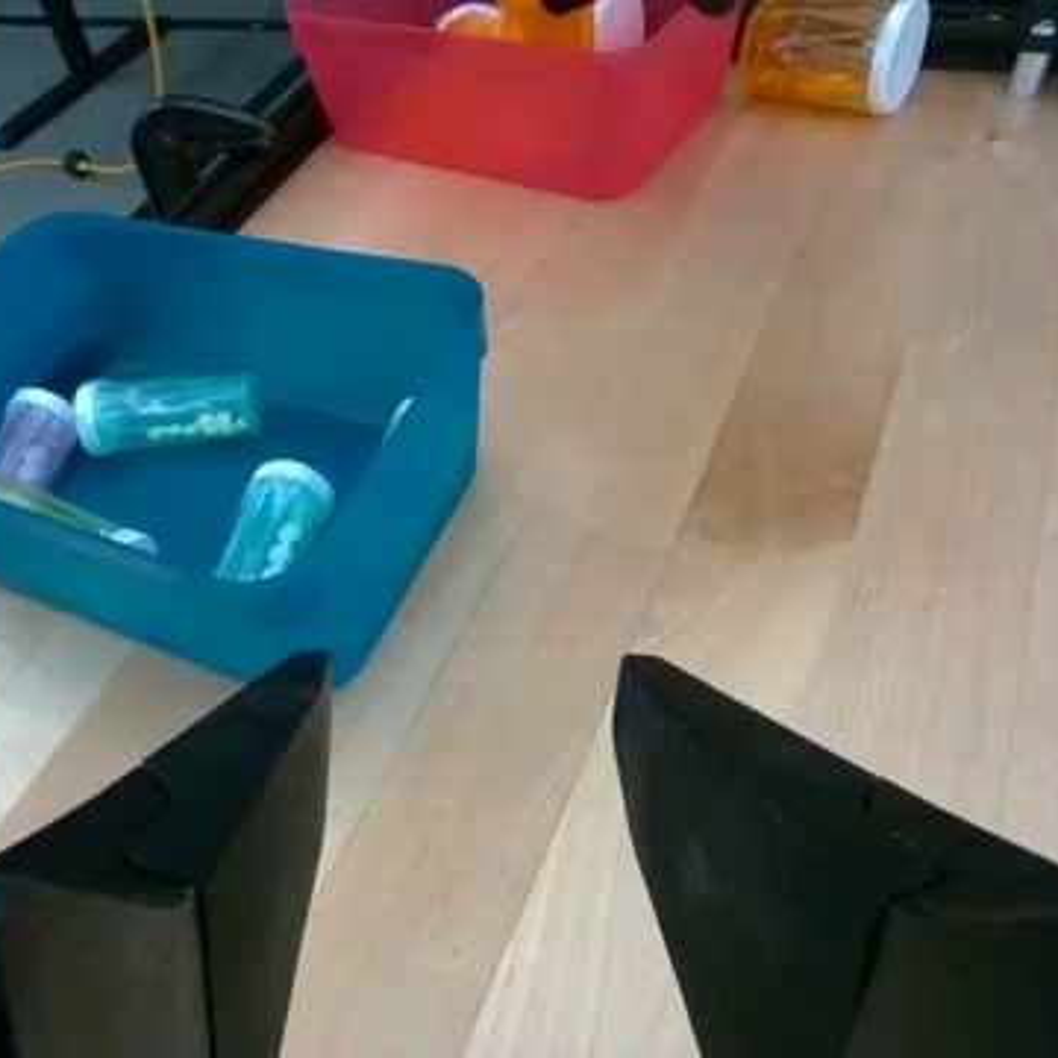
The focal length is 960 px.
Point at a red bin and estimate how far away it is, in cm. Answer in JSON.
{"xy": [562, 119], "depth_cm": 39.8}
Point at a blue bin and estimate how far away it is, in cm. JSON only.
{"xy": [104, 295], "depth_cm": 36.5}
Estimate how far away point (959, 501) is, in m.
0.283
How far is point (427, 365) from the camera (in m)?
0.316
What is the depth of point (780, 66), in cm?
43.2
